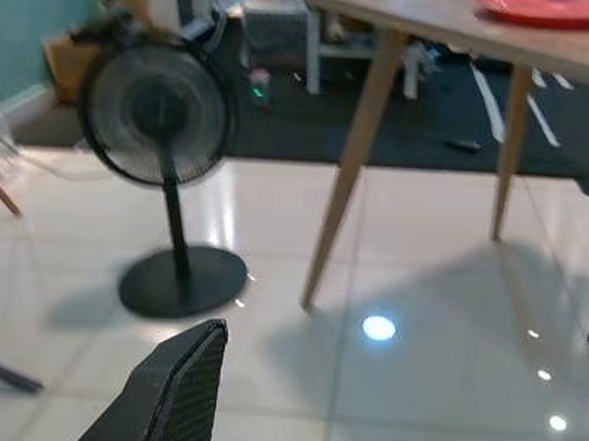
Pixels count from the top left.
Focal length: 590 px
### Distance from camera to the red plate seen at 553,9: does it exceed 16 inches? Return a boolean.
True

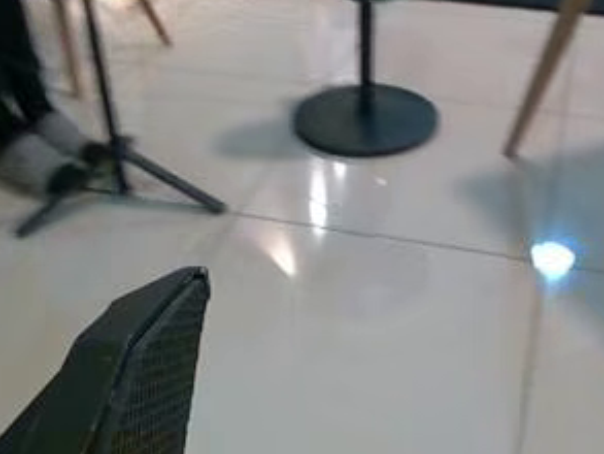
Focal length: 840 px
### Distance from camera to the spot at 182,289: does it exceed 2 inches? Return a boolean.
True

